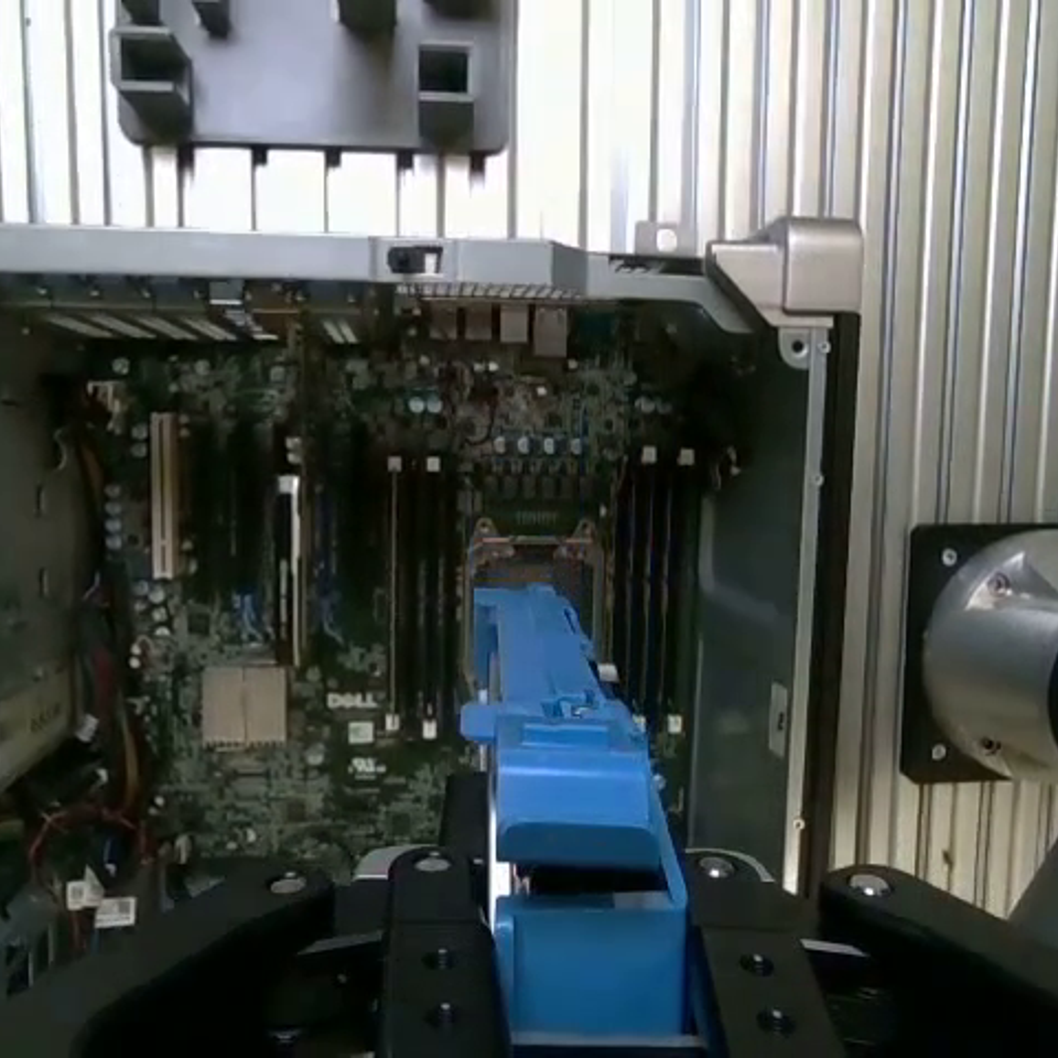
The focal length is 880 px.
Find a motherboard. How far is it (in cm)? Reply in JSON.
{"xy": [397, 419], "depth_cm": 47.1}
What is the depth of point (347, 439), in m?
0.47
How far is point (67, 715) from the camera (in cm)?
44.5
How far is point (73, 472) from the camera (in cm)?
44.0
